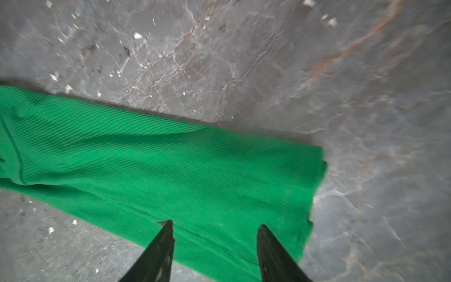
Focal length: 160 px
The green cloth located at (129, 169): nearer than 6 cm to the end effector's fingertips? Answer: no
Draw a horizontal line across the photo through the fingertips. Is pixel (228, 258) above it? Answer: no
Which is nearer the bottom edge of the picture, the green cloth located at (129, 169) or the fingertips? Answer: the fingertips
